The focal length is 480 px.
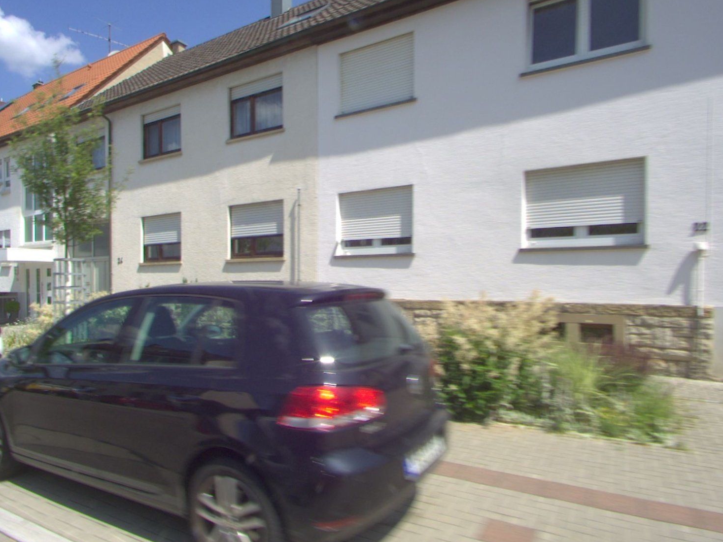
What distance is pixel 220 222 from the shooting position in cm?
1229

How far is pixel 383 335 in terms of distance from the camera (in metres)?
3.46

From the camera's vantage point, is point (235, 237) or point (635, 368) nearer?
point (635, 368)

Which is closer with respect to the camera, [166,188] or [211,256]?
[211,256]

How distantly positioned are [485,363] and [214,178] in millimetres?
9312

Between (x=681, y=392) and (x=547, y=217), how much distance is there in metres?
3.27

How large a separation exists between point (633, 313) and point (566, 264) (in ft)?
3.95

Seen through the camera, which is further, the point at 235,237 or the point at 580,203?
the point at 235,237

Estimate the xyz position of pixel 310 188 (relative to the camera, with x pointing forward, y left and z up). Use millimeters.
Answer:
(10895, 1170, 1781)

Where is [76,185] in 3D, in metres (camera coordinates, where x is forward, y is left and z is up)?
(6.08, 3.74, 1.08)

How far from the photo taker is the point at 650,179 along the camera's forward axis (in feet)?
25.7

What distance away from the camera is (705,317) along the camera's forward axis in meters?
7.41

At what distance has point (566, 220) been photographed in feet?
27.8

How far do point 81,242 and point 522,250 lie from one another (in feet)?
23.1

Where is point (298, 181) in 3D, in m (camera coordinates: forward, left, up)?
(11.08, 1.46, 1.99)

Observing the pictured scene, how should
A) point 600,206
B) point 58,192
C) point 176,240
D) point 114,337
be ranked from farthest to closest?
point 176,240
point 600,206
point 58,192
point 114,337

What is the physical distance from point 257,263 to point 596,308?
728 centimetres

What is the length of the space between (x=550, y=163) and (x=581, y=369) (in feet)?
14.4

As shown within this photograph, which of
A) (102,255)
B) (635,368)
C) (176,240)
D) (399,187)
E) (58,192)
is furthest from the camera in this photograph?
(102,255)

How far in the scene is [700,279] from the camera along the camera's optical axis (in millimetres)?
7486

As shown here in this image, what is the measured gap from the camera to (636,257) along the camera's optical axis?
7.87 metres

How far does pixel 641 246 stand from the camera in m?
7.86

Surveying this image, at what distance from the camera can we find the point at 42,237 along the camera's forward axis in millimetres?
16806
